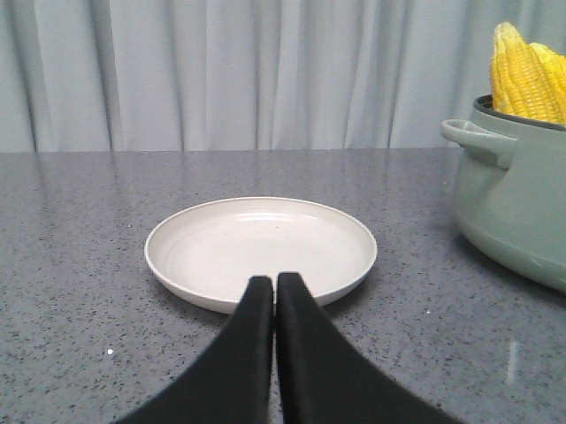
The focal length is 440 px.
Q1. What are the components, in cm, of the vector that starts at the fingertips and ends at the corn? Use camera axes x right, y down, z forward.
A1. (21.0, -11.9, 25.4)

